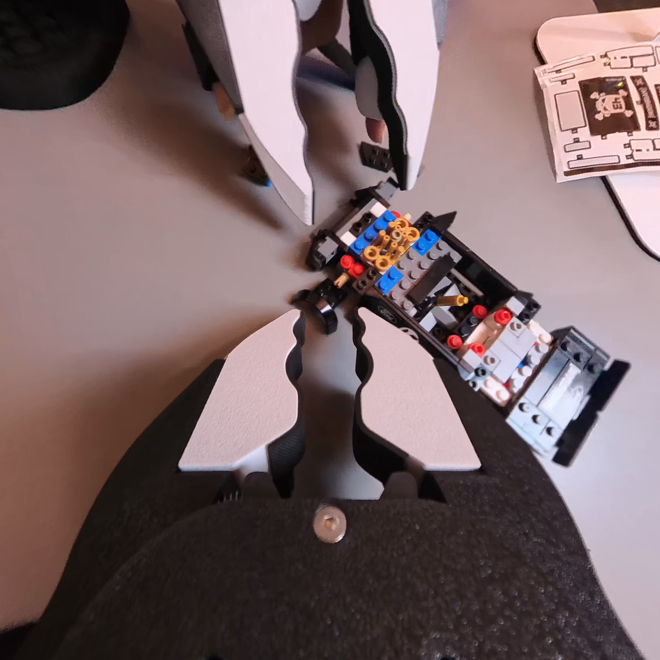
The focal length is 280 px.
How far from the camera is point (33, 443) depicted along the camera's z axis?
13.6 centimetres

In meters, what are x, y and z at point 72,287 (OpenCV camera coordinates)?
(-0.144, -0.024, 0.155)

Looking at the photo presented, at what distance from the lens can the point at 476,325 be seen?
148 mm

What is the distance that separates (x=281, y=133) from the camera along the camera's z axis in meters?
0.120

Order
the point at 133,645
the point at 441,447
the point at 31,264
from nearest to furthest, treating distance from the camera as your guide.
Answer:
the point at 133,645 < the point at 441,447 < the point at 31,264

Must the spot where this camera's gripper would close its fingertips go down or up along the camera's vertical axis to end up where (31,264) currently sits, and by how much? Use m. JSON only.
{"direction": "up", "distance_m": 0.029}

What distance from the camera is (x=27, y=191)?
0.166 metres

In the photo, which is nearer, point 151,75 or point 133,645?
point 133,645

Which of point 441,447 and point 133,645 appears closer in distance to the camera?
point 133,645

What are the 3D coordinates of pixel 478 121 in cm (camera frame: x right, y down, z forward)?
(11.0, -15.4, 20.5)

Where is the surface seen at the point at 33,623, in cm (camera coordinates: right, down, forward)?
(-12.9, 12.8, 12.1)

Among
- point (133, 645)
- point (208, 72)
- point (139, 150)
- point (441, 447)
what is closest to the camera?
point (133, 645)

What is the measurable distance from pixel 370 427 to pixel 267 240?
0.137 meters

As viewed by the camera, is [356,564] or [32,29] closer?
[356,564]

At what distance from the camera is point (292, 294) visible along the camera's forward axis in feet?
0.538

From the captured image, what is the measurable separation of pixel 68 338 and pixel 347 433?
0.519 ft

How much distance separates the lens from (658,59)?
0.664ft

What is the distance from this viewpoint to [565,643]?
0.038 metres

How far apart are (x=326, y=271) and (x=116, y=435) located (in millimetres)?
141

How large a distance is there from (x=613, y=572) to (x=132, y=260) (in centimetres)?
30.9

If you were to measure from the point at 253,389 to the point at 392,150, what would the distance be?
140 mm

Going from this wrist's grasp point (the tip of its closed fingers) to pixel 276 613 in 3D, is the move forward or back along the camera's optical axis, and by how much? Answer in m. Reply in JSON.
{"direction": "back", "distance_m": 0.104}

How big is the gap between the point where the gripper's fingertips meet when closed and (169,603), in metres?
0.117

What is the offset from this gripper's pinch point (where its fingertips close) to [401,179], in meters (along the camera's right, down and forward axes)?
(0.039, -0.074, 0.007)

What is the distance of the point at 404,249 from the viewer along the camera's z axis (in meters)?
0.146

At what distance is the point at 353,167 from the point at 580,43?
229mm

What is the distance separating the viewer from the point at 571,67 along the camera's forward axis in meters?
0.210
